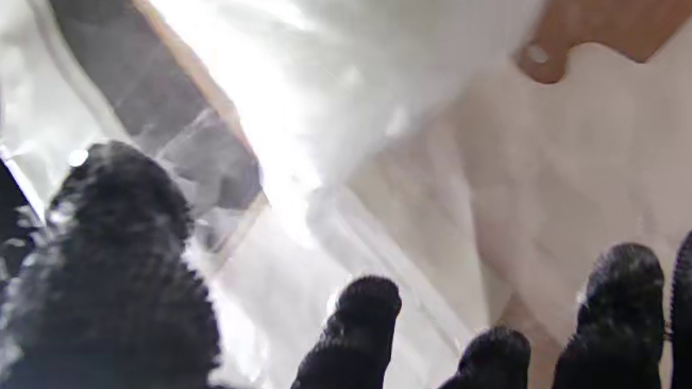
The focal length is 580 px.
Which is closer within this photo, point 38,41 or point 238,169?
point 238,169

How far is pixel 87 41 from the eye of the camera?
950mm

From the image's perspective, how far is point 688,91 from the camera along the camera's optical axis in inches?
17.84

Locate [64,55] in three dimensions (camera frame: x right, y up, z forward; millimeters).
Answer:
(-457, 229, 993)

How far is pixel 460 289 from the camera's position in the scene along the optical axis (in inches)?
24.13

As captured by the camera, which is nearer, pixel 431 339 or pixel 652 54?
pixel 652 54

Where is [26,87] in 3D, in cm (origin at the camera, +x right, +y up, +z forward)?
(-56.0, 19.1, 108.0)

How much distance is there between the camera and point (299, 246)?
74.1 cm

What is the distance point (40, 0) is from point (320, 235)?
0.676 metres

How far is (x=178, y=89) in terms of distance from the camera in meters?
0.835

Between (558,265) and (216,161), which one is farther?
(216,161)

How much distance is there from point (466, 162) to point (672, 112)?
20.0 cm

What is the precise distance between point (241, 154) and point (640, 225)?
493 mm

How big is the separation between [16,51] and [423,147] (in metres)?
0.838

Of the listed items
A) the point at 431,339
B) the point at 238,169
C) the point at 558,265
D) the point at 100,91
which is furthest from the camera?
the point at 100,91

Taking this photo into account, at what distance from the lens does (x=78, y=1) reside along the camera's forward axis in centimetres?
95.2

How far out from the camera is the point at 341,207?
691 mm

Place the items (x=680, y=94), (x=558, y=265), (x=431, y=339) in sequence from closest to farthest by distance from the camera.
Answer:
1. (x=680, y=94)
2. (x=558, y=265)
3. (x=431, y=339)

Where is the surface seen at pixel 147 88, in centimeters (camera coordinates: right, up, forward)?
(-28.5, 15.5, 87.3)

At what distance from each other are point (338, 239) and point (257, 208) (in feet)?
0.430

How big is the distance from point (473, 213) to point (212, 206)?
1.282ft

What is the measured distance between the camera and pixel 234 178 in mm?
791

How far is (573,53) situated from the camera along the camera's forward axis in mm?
506
